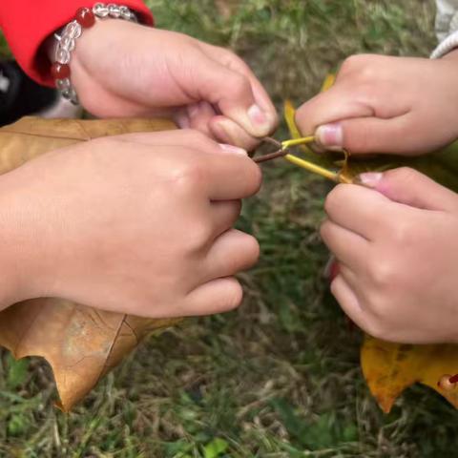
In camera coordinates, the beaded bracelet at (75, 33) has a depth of 18 inches.
